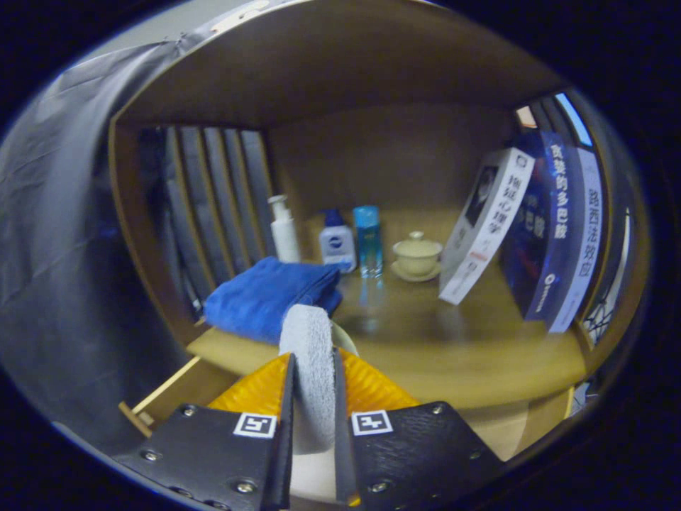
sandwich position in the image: Not found
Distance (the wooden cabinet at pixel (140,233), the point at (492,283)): 513mm
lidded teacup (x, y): (417,255)
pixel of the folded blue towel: (269,294)
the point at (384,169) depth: 406mm
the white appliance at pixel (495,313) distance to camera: Not in this picture
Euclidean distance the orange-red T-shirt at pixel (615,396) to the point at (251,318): Orange-red T-shirt not visible
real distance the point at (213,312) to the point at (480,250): 365mm
